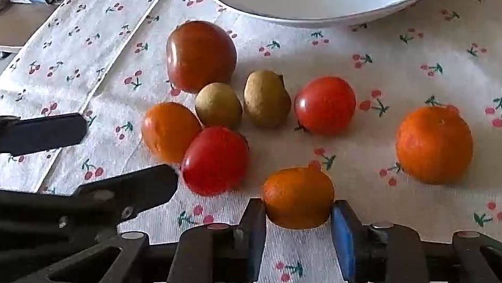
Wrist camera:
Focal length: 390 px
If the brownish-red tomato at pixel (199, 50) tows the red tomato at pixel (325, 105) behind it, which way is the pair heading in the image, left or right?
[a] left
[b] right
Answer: a
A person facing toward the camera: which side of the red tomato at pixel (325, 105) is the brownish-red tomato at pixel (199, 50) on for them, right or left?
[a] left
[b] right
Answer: b
